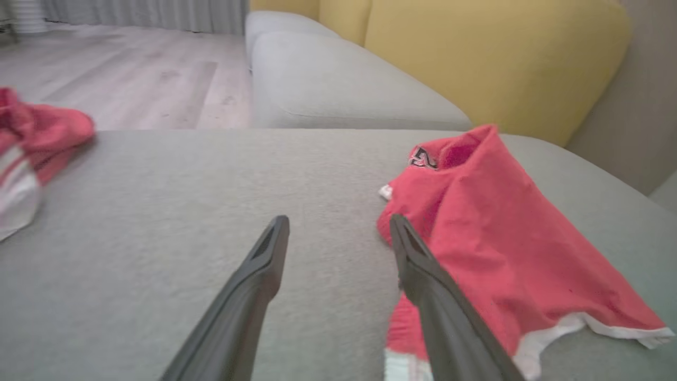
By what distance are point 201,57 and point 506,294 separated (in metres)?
2.57

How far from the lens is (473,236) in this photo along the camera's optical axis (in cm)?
16.7

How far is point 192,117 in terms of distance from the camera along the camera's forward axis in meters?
1.21

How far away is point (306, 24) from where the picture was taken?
176.3cm

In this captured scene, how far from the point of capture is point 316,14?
236.1 centimetres

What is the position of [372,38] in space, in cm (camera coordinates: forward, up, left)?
(139.4, 89.9, -18.2)

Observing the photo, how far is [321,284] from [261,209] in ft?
0.30

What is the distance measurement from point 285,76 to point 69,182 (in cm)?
58.0

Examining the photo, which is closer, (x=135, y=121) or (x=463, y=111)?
(x=463, y=111)

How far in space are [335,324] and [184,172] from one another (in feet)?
0.70

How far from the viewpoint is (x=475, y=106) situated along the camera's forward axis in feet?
2.48

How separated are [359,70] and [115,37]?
2770 millimetres

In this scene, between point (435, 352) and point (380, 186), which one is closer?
point (435, 352)

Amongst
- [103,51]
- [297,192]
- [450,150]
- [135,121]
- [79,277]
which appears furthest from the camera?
[103,51]

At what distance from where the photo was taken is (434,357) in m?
0.07

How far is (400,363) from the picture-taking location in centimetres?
12.5

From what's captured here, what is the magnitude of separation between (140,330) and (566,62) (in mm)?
896

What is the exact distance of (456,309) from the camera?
0.212 feet

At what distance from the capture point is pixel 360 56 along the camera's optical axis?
1.01m

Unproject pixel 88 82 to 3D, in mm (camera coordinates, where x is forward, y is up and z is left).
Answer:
(1357, 669, 1383)

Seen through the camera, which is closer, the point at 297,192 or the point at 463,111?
the point at 297,192

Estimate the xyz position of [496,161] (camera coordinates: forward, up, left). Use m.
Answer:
(0.180, 0.029, -0.111)

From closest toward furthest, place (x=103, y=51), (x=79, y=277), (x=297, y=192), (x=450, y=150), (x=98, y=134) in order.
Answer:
(x=79, y=277), (x=450, y=150), (x=297, y=192), (x=98, y=134), (x=103, y=51)
